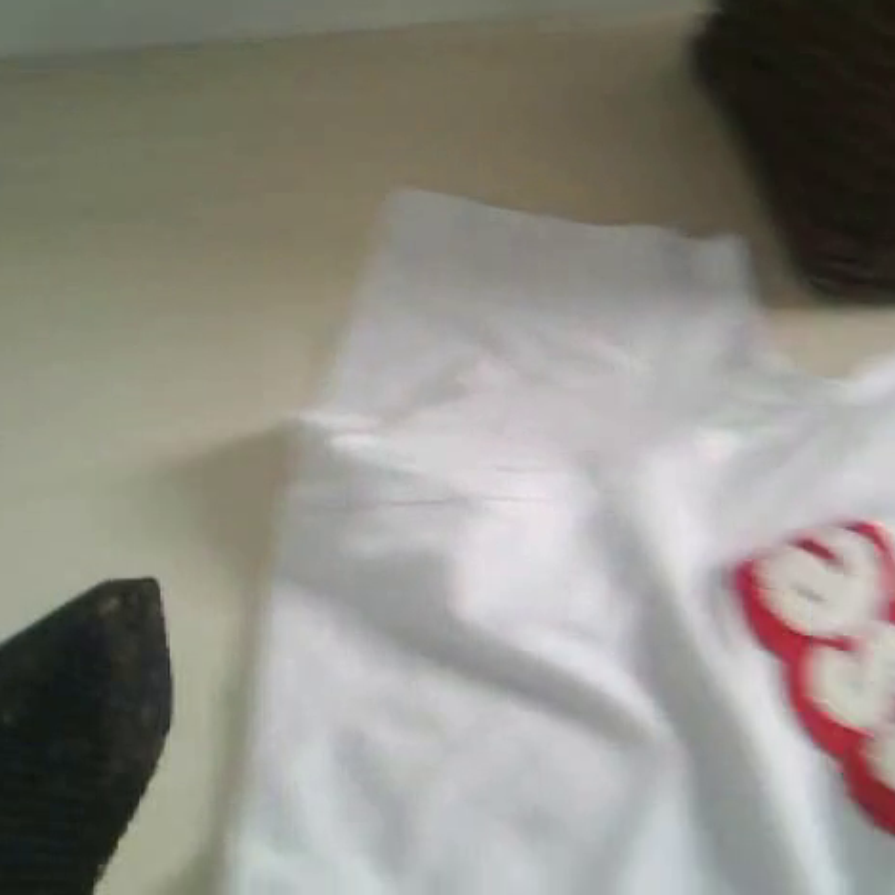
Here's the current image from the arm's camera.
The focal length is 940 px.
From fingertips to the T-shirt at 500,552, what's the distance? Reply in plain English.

The gap from the gripper tips to the T-shirt at 500,552 is around 8.6in.

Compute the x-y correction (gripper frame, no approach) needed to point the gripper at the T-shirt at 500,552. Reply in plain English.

The in-plane displacement from the gripper axis to the T-shirt at 500,552 amounts to 0.5in to the left and 3.9in down.

